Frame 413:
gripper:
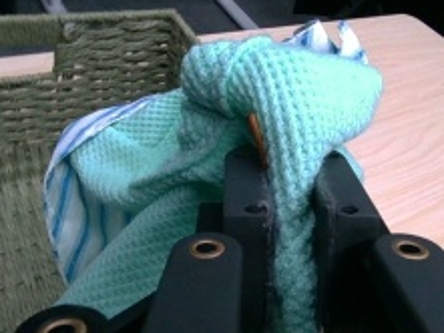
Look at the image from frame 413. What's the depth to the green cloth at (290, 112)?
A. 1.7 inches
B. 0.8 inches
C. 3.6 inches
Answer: C. 3.6 inches
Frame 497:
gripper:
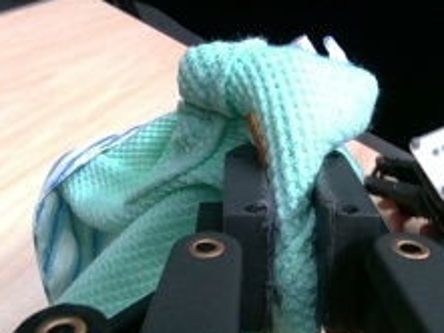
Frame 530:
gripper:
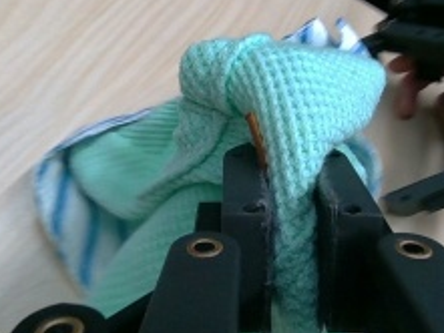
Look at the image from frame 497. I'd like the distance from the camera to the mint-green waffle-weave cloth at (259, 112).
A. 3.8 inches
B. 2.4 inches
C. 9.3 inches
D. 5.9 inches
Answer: A. 3.8 inches
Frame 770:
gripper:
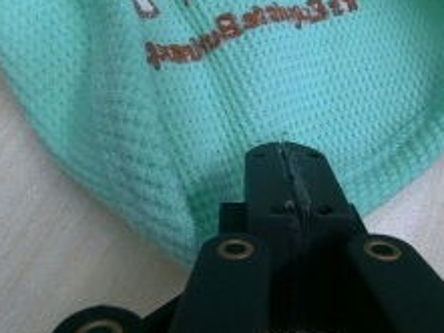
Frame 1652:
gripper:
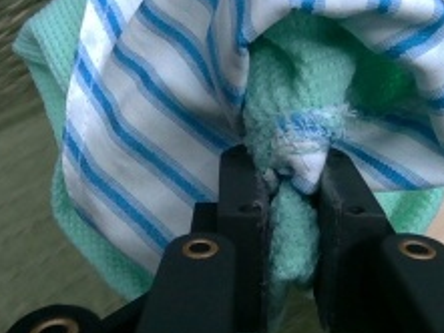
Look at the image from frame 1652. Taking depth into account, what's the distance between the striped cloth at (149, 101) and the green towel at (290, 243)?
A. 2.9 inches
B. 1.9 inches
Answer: B. 1.9 inches
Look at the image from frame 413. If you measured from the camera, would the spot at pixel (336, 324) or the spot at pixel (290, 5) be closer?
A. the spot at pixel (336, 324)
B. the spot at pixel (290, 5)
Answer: A. the spot at pixel (336, 324)
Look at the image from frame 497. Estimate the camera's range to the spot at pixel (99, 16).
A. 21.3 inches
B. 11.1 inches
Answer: A. 21.3 inches
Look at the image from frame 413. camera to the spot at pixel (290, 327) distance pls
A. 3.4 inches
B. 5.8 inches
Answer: A. 3.4 inches
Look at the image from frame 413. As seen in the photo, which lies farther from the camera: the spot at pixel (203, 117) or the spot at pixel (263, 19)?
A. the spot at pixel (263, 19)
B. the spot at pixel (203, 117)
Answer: A. the spot at pixel (263, 19)
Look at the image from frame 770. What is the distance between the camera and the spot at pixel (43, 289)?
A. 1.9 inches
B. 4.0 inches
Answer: B. 4.0 inches
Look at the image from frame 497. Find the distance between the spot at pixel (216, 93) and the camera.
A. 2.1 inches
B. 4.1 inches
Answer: B. 4.1 inches
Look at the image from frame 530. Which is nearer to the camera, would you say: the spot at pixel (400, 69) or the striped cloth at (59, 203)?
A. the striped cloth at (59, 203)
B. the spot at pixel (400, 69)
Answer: A. the striped cloth at (59, 203)
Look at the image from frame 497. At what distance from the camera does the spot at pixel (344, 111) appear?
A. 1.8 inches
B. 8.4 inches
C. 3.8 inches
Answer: C. 3.8 inches
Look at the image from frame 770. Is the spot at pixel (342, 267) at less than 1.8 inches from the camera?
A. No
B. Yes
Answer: A. No
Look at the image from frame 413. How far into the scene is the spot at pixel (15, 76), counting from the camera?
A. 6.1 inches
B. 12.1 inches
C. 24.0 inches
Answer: B. 12.1 inches
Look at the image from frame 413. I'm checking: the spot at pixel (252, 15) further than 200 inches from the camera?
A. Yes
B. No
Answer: B. No
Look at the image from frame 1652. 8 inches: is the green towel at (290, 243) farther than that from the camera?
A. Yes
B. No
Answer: B. No
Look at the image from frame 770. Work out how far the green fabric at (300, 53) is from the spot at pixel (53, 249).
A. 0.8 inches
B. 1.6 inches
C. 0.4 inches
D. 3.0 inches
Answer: D. 3.0 inches
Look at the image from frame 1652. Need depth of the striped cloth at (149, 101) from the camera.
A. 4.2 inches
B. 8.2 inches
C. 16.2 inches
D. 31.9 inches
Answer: A. 4.2 inches
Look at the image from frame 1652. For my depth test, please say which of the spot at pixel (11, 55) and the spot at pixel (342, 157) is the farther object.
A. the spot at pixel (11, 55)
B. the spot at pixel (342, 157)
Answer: A. the spot at pixel (11, 55)
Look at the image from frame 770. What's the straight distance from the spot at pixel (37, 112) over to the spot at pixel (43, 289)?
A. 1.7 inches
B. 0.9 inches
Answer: A. 1.7 inches
